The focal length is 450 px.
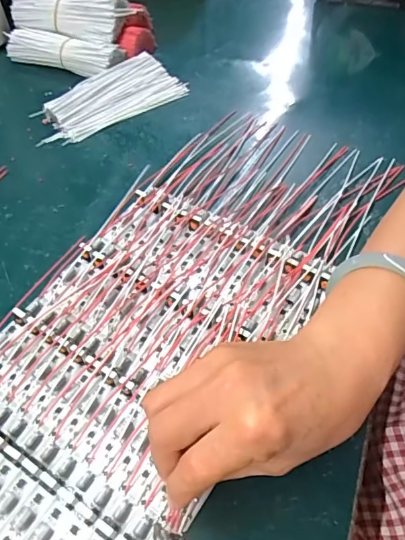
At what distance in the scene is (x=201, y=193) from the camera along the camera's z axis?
414 millimetres

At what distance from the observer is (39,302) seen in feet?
1.138

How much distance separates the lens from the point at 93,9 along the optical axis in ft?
1.761

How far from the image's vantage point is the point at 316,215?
0.400 meters

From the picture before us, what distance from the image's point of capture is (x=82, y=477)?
0.261 metres

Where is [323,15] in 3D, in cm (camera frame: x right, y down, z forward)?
(15.9, -33.5, 64.6)

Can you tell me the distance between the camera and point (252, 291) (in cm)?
34.7

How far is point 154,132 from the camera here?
19.26 inches

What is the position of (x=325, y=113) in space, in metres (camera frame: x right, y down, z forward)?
(0.128, -0.160, 0.500)

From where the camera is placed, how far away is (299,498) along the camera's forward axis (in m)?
0.260

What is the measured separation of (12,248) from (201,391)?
0.250 meters

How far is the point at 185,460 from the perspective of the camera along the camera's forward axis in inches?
8.53

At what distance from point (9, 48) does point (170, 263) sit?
38.8cm

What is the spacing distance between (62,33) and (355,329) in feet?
1.647

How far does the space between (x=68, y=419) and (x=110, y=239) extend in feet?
0.534

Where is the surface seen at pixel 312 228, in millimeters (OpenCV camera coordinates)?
(92, -32, 390)

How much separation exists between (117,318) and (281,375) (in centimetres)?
15.6
